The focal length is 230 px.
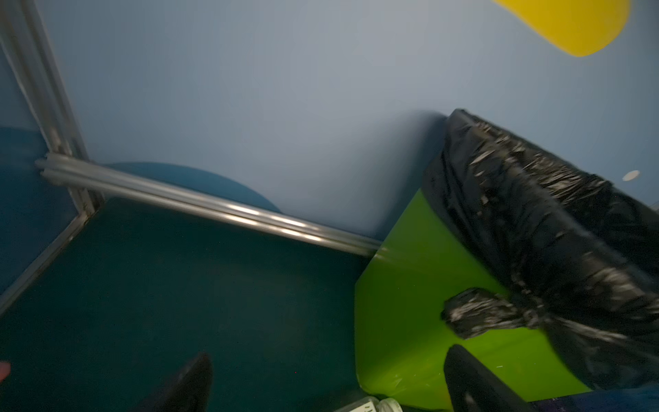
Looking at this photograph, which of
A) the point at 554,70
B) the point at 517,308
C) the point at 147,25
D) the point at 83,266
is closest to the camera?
the point at 517,308

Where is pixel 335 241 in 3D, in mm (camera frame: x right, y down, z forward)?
(22, 36, 501)

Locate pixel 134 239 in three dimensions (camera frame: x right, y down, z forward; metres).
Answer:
(-0.352, 0.025, 0.425)

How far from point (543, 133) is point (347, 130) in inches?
13.16

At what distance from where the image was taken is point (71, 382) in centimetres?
28.5

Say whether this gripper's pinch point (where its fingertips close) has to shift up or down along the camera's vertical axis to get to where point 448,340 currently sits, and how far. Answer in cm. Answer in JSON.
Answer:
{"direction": "down", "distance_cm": 6.6}

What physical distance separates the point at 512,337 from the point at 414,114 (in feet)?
1.01

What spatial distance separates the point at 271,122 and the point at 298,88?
0.07 metres

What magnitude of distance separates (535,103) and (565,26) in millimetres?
90

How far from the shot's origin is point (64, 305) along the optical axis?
12.96 inches

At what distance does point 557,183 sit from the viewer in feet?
1.20

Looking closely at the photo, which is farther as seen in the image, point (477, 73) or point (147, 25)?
point (477, 73)

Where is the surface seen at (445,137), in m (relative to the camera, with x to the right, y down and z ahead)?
(0.162, -0.109, 0.310)

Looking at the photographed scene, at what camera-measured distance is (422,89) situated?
0.34m

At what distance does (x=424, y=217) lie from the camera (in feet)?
1.11

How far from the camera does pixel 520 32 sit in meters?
0.30

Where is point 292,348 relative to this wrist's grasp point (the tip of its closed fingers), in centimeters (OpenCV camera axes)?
(-5.6, 15.3, 31.1)

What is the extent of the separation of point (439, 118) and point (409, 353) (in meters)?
0.33

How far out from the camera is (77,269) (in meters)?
0.36

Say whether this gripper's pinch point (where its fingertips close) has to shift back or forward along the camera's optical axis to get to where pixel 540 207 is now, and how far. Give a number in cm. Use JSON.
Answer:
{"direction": "forward", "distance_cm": 7.9}

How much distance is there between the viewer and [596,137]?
399mm

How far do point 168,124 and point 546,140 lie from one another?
2.101ft

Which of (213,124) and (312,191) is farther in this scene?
(312,191)

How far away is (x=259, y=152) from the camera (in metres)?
0.41

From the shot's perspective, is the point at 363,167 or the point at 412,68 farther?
the point at 363,167

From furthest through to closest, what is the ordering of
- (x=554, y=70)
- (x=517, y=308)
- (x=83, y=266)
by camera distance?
(x=83, y=266) → (x=554, y=70) → (x=517, y=308)

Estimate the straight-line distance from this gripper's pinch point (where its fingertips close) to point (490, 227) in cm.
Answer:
19.4
